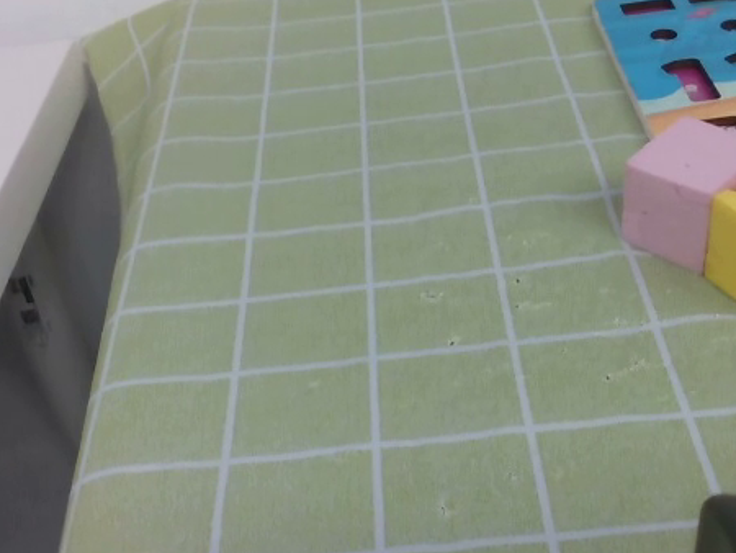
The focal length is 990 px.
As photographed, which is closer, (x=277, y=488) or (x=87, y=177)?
(x=277, y=488)

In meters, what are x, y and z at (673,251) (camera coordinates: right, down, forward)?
(0.117, -0.010, 0.380)

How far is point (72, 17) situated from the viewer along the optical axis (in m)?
0.672

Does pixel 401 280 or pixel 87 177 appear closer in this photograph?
pixel 401 280

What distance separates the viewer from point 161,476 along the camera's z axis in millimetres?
328

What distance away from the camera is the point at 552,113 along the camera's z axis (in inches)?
19.08

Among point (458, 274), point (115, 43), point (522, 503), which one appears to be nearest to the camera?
point (522, 503)

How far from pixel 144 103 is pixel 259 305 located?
9.55 inches

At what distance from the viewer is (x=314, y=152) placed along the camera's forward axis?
484 millimetres

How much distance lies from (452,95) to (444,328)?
0.180 meters

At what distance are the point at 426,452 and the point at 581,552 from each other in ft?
0.202

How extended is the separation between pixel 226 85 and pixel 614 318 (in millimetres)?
278

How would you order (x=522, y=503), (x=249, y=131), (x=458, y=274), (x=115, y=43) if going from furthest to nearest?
(x=115, y=43)
(x=249, y=131)
(x=458, y=274)
(x=522, y=503)

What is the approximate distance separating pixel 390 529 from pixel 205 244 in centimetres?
17.8

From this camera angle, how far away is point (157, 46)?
625mm

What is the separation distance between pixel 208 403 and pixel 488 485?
0.348 feet

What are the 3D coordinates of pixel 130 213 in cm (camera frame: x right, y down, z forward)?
(-10.9, -2.9, 46.3)

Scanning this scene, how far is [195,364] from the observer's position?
37.2 cm

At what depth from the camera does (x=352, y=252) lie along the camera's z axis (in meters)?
0.416

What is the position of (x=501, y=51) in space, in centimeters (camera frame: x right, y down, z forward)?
(7.2, -12.2, 54.3)

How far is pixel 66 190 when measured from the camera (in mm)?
680

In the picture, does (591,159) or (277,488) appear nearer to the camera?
(277,488)

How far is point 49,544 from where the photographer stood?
0.861 m
